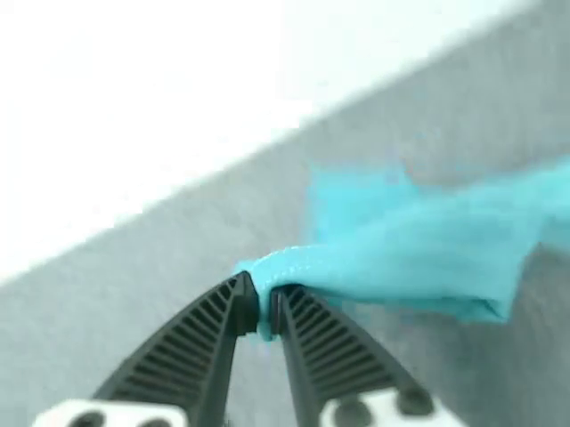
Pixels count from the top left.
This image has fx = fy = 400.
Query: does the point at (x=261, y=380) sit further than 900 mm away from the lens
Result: No
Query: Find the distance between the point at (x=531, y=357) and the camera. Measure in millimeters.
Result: 325 mm
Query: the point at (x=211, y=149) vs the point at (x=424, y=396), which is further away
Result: The point at (x=211, y=149)
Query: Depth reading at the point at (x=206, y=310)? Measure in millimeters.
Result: 112 mm
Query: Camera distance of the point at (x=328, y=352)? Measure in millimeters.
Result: 94 mm
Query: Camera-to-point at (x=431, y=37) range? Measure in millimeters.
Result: 509 mm
